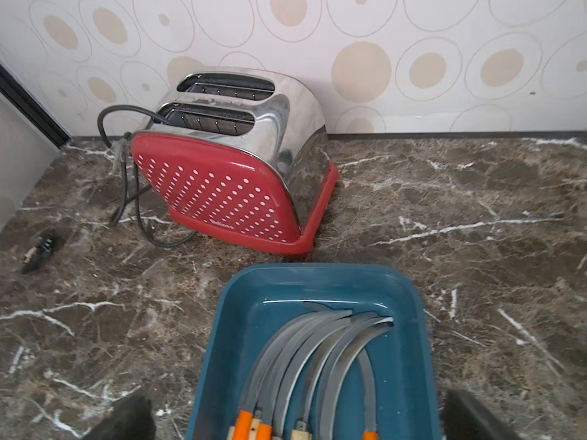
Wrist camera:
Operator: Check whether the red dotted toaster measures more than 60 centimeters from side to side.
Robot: no
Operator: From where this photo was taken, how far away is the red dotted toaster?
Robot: around 35.0 centimeters
